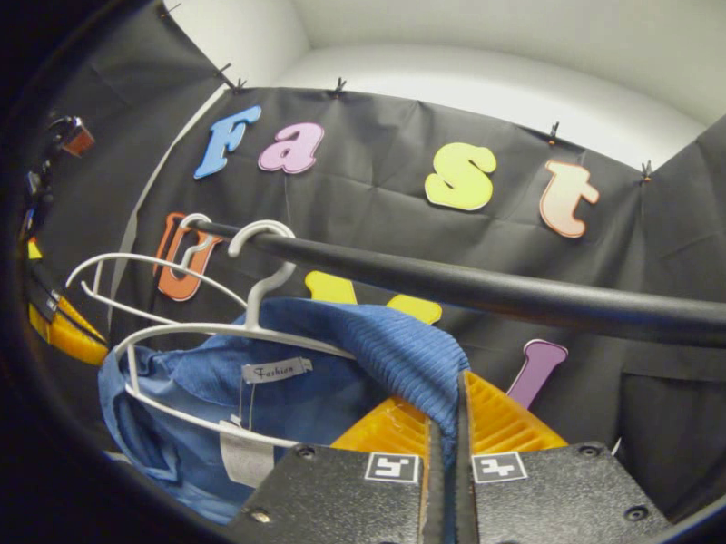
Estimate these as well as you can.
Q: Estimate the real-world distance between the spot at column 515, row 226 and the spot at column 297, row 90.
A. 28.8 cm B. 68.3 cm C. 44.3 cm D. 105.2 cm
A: D. 105.2 cm
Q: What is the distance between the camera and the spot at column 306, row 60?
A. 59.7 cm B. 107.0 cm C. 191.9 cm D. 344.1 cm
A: C. 191.9 cm
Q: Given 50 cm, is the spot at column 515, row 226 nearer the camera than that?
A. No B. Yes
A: A. No
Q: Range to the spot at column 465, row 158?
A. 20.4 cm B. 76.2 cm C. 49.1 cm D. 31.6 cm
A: B. 76.2 cm
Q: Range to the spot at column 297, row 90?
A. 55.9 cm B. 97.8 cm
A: B. 97.8 cm
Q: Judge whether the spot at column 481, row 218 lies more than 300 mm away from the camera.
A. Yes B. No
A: A. Yes
